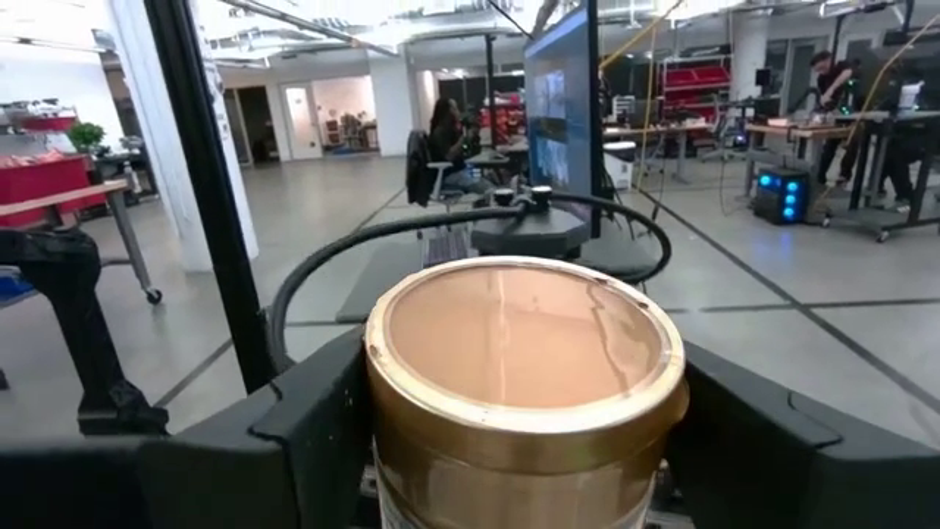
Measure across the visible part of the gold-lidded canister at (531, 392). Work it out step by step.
Actual span ≈ 5.5 cm
Edges: (372, 392), (688, 392)
Apparent span = 688 - 372 = 316 px
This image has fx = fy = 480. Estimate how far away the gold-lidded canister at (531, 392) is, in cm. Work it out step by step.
Depth = focal length * actual span / apparent span = 480 * 5.5 / 316 = 8.4 cm
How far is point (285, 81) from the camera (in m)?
5.507
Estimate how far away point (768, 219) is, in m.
4.360
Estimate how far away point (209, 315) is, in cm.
330.7
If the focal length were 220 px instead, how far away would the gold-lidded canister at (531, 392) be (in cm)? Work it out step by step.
Depth = focal length * actual span / apparent span = 220 * 5.5 / 316 = 3.8 cm
